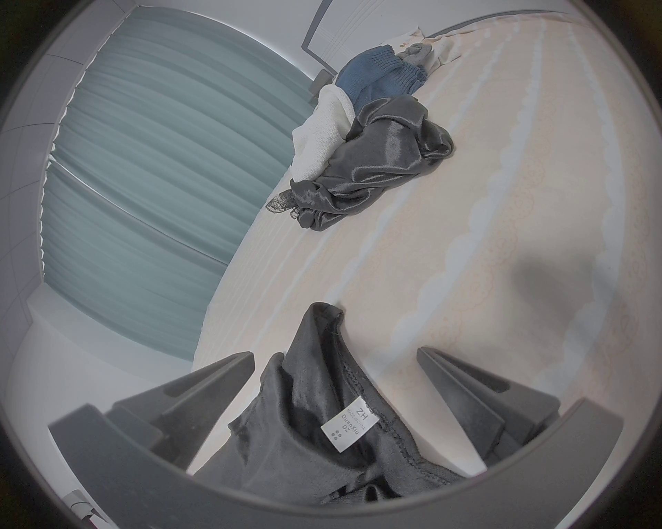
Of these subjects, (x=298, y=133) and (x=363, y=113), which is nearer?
(x=363, y=113)

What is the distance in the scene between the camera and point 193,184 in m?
1.070

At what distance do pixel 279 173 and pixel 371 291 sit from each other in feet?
4.729

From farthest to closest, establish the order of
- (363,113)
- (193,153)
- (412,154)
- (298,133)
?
(193,153)
(298,133)
(363,113)
(412,154)

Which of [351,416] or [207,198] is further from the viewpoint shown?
[207,198]

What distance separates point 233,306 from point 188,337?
195.4cm

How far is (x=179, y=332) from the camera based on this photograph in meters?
1.577

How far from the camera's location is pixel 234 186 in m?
1.205

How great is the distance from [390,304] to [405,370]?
0.043 meters

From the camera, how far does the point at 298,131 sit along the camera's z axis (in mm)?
224

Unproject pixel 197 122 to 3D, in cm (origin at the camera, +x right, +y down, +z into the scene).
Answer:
(-96.2, -101.7, 87.0)

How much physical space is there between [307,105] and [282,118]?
0.232 metres

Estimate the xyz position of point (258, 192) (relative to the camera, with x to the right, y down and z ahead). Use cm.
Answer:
(-57.3, -56.9, 129.9)

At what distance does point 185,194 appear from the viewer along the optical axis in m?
1.075

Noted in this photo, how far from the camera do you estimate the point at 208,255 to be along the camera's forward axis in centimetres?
135.7

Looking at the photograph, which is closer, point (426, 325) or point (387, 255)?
point (426, 325)

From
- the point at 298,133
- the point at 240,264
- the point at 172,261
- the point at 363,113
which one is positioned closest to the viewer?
the point at 363,113

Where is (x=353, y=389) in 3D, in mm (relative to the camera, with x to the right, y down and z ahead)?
(14, 80, 100)

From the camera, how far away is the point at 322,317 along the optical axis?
13.4 cm

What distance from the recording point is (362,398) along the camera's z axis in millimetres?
94

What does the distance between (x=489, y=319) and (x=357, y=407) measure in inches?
3.59

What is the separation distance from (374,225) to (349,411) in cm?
15.0

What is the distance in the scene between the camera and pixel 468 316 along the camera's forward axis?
2.97 inches
